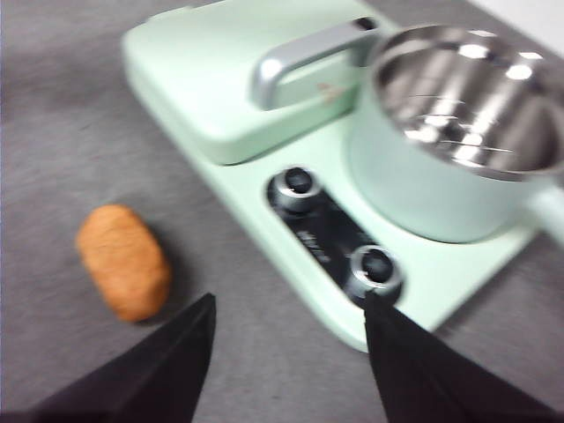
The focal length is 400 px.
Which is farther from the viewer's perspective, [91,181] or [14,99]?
[14,99]

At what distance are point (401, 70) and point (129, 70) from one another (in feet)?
0.799

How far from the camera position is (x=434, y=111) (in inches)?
13.30

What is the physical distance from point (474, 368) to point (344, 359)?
240 millimetres

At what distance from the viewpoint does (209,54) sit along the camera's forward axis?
352mm

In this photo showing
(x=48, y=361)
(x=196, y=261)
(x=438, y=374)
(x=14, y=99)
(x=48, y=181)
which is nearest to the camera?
(x=438, y=374)

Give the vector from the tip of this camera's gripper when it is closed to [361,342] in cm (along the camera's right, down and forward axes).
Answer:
(4.7, 5.7, 13.8)

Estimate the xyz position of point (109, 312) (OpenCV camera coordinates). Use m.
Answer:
(-0.136, 0.078, 0.304)

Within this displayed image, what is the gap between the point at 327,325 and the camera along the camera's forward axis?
0.905 ft

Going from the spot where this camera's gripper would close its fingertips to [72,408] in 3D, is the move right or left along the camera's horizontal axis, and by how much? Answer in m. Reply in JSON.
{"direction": "left", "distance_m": 0.038}

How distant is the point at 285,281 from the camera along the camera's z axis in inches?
13.16

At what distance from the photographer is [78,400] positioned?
0.229ft

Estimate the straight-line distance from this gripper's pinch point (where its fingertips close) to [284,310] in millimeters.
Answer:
203

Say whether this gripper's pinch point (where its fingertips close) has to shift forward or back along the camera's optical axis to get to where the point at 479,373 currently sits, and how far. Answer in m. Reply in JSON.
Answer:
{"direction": "back", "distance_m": 0.046}

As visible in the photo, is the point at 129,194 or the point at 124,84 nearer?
the point at 129,194

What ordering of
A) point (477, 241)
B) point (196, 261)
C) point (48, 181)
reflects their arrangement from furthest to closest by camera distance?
point (48, 181) > point (196, 261) > point (477, 241)

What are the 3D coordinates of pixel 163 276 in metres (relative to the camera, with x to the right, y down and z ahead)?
(-0.091, 0.048, 0.290)

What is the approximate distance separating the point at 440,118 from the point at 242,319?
0.234 meters

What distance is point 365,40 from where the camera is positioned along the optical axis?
1.096 ft

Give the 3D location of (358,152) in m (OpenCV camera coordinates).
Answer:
(0.055, -0.046, 0.315)

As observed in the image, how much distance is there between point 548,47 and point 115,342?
0.701 metres

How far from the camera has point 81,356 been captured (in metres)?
0.284

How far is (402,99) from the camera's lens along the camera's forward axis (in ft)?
1.094

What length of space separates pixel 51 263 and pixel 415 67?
1.091ft

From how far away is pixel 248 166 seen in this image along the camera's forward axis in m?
0.328

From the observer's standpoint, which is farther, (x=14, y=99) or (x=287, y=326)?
(x=14, y=99)

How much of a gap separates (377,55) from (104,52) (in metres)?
0.343
